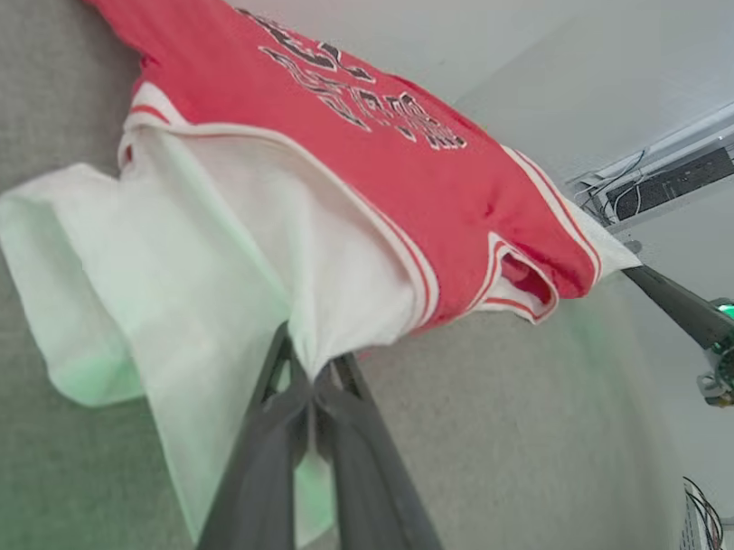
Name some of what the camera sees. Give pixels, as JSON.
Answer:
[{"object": "garment", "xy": [368, 160]}]

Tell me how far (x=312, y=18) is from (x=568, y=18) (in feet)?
0.977

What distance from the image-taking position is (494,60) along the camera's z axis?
20.74 inches

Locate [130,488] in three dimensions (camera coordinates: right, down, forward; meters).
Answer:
(-0.068, 0.062, 0.122)

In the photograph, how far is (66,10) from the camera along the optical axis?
0.173 meters

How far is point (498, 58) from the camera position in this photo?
52.7 centimetres

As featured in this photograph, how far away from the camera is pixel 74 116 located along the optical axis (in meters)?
0.155

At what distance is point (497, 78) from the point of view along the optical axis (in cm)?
56.4

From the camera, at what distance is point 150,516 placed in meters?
0.123

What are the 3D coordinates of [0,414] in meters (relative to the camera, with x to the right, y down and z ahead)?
(-0.097, 0.038, 0.107)

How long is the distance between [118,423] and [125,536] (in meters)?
0.031

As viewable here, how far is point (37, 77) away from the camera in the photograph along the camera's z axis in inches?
5.94

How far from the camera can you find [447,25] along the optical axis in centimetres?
45.0
